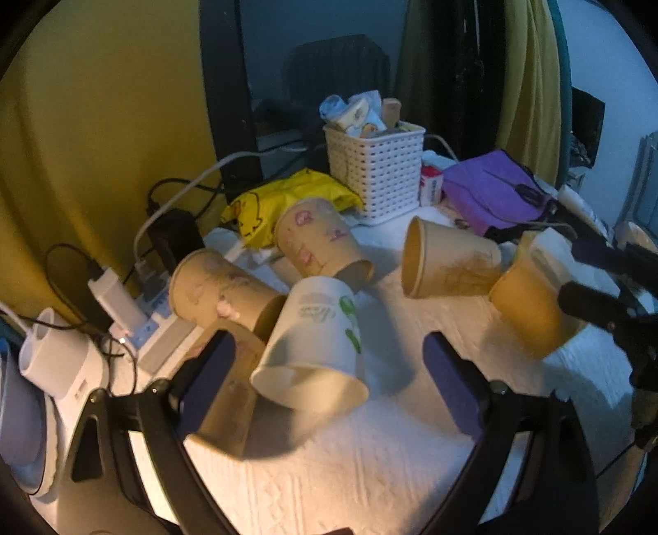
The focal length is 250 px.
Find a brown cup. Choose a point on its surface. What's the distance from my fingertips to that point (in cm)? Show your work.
Where the fingertips would meet: pixel (326, 332), depth ≈ 13.1 cm
Brown cup: pixel (311, 235), depth ≈ 21.2 cm
Forward = object depth - fingertip depth = 21.2 - 13.1 = 8.1 cm
Right of the fingertips ≈ -1.2 cm
Down from the fingertips ≈ -6.1 cm
Distance = √(forward² + right² + down²) = √(8.1² + (-1.2)² + (-6.1)²) = 10.2 cm
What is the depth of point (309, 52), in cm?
27.9
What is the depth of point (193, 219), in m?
0.202
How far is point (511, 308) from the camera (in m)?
0.166
